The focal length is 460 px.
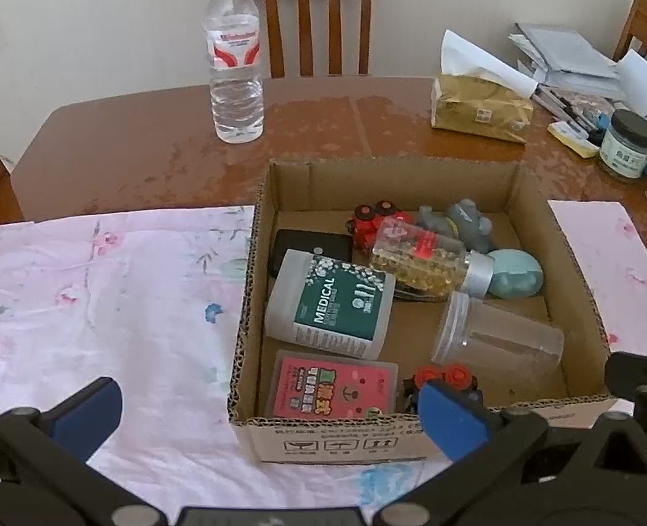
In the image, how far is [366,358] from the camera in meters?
0.316

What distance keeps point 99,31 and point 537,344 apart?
1.329 meters

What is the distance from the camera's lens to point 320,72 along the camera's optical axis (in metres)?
1.230

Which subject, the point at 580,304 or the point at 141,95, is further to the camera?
the point at 141,95

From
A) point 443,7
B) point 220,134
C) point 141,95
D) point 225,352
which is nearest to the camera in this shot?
point 225,352

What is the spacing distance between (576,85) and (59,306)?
1.223m

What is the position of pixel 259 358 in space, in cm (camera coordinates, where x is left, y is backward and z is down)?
(4.5, -32.4, 6.9)

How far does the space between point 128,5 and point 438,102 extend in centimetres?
99.0

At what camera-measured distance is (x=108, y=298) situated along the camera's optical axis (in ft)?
1.230

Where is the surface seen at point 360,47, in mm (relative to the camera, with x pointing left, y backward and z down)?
(-115, -1169, -595)

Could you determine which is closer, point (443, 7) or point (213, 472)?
point (213, 472)

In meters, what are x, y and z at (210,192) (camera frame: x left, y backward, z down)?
(0.121, -0.481, -0.077)

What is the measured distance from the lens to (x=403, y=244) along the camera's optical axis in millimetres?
327

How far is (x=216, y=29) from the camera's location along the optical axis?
0.433m

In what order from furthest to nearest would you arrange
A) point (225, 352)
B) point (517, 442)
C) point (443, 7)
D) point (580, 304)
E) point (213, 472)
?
point (443, 7), point (225, 352), point (580, 304), point (213, 472), point (517, 442)

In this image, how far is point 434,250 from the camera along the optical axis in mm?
326

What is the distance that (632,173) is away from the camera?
50.4 centimetres

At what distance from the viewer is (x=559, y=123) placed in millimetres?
586

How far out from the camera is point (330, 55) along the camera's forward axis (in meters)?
1.193

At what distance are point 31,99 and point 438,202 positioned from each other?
1.370m

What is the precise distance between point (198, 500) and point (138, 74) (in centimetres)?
127.6

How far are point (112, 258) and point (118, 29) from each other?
40.41 inches

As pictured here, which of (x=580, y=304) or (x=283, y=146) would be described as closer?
(x=580, y=304)
